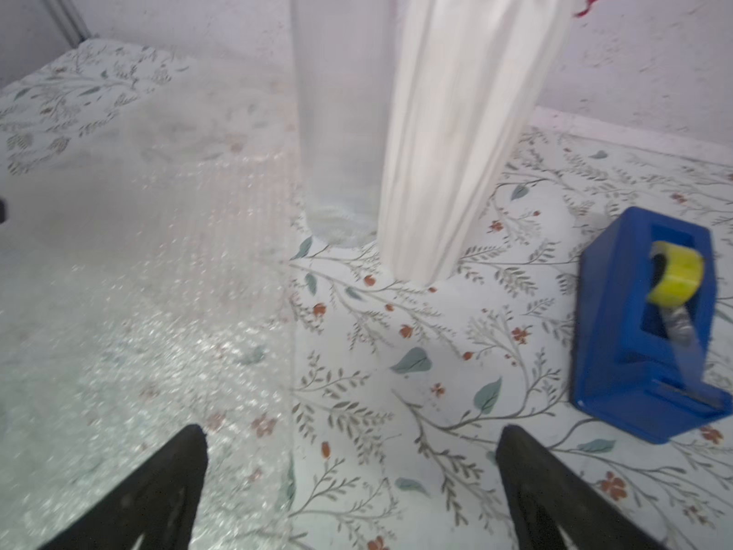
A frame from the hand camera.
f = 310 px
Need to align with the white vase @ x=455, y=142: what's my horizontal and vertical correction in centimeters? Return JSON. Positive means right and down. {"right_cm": 5.4, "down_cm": -7.1}
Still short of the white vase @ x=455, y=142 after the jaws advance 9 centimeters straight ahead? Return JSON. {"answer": true}
